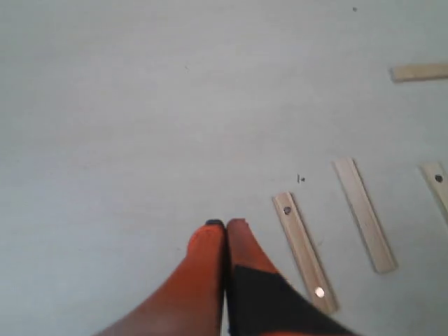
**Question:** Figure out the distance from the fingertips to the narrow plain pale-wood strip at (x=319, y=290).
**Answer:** 22.0 centimetres

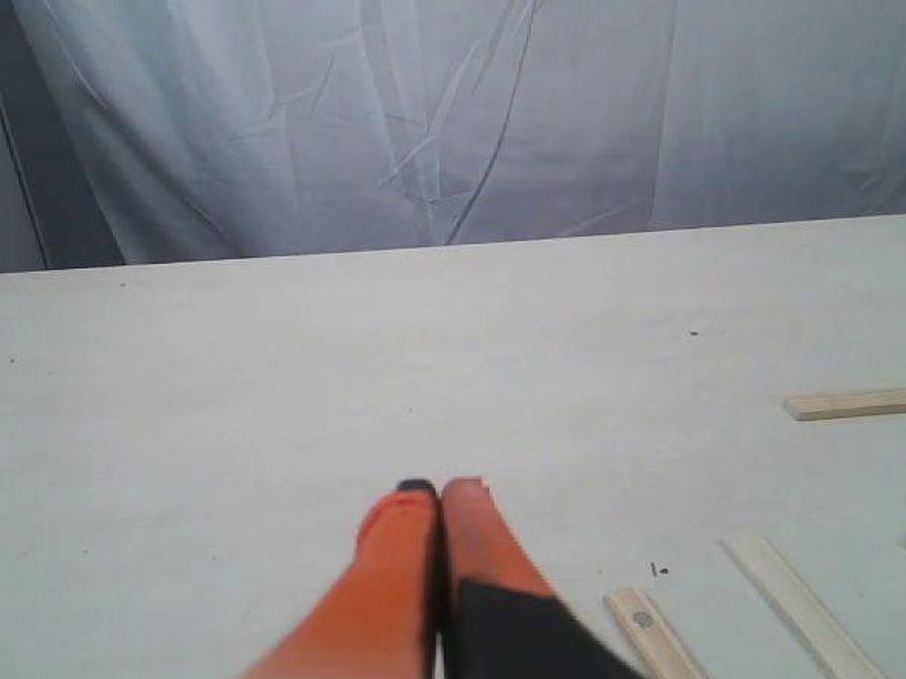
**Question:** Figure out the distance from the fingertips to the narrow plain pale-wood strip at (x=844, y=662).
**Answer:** 27.4 centimetres

